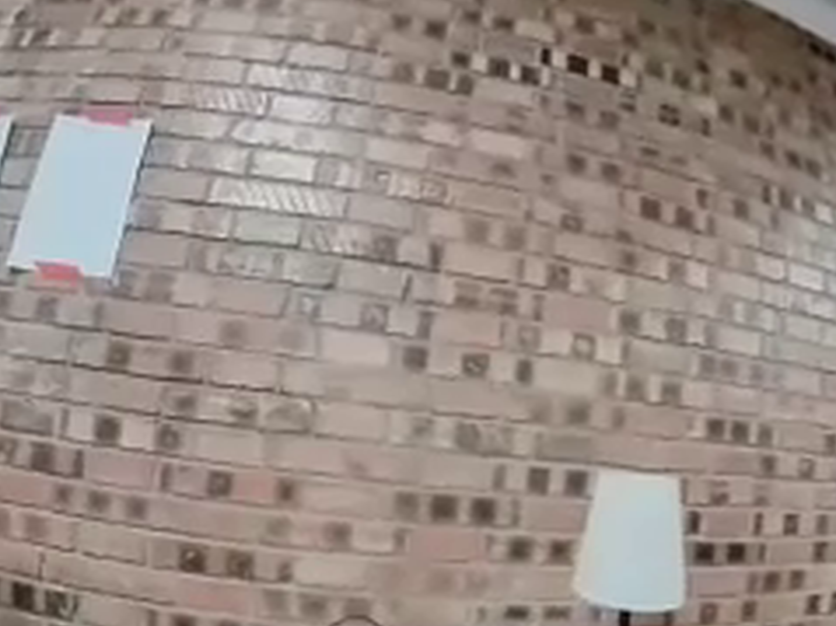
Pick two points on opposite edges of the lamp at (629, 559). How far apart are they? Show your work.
Physical size ~ 17.8 cm
Edges: (629, 473), (629, 610)
Size in pixels = 610 - 473 = 137 px
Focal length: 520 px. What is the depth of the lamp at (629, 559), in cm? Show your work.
Depth = focal length * physical size / size in pixels = 520 * 17.8 / 137 = 67.6 cm
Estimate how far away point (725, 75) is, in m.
1.063
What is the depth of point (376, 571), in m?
0.809
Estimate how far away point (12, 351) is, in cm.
71.8
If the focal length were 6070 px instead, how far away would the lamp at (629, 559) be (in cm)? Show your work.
Depth = focal length * physical size / size in pixels = 6070 * 17.8 / 137 = 788.7 cm
